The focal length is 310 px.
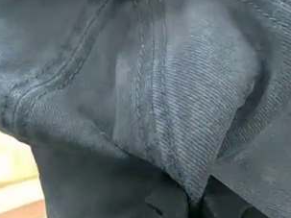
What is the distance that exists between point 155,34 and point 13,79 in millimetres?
56

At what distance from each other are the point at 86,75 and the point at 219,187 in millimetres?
63

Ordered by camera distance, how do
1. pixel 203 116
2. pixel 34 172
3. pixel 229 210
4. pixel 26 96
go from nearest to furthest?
pixel 229 210 → pixel 203 116 → pixel 26 96 → pixel 34 172

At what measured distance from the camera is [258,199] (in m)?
0.11

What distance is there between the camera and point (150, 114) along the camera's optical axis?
96 mm

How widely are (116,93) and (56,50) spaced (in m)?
0.03

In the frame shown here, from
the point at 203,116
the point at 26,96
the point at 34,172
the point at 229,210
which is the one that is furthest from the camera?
the point at 34,172

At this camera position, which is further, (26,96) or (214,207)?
(26,96)

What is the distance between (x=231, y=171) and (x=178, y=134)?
0.110 ft

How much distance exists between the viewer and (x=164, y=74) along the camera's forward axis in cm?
9.8

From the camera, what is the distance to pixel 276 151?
0.382ft

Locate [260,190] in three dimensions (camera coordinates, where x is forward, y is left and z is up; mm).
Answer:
(114, -44, -31)

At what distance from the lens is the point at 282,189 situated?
117mm

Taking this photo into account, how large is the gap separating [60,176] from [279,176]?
0.09 meters

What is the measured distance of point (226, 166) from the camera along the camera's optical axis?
0.361 ft

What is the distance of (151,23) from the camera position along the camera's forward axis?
0.367 ft

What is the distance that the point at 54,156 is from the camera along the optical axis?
123mm

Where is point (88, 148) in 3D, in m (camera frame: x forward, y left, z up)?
(0.110, 0.020, -0.014)

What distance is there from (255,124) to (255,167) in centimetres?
2.0

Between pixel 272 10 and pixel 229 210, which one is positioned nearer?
pixel 229 210

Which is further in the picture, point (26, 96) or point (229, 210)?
point (26, 96)

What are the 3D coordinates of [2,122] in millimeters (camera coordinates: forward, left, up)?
(119, 53, -5)

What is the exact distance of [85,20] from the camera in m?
0.12
